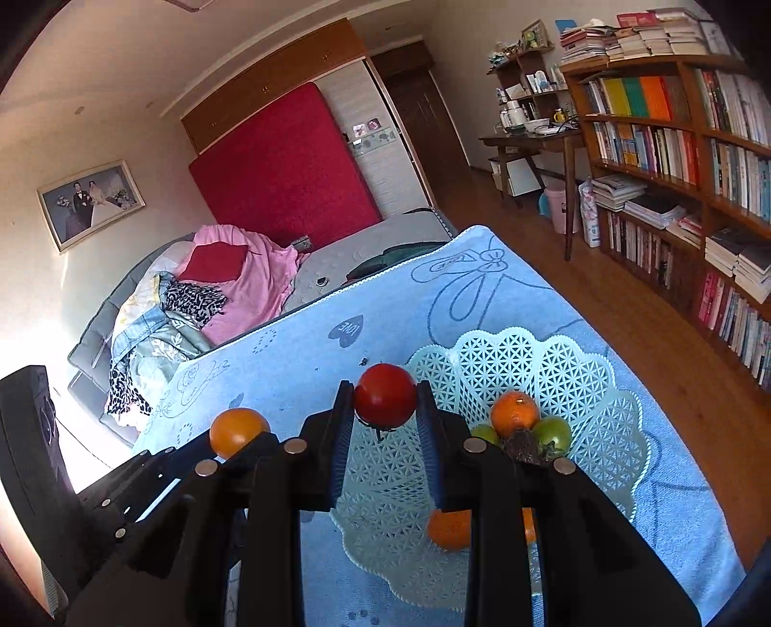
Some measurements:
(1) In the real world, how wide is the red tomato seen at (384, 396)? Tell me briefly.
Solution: The red tomato seen at (384, 396) is approximately 2.9 cm in width.
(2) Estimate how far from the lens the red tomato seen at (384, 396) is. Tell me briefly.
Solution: The depth of the red tomato seen at (384, 396) is 11.4 cm.
